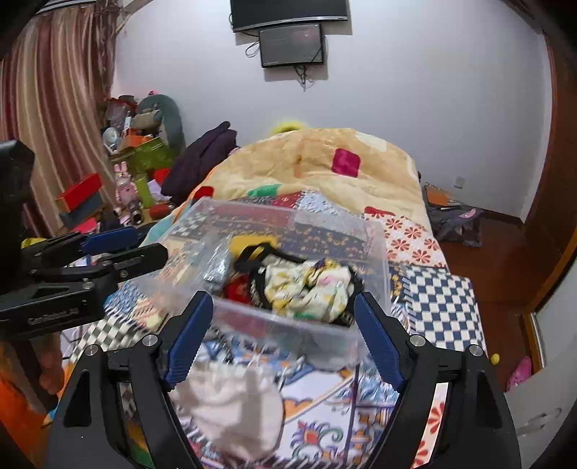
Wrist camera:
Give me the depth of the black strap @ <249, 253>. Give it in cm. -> Estimated at 25.3 cm.
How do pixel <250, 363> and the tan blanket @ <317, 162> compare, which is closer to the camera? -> Pixel <250, 363> is nearer.
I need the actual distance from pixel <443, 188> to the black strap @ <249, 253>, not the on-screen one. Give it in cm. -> Around 167.6 cm.
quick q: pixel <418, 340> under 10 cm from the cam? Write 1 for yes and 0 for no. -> 1
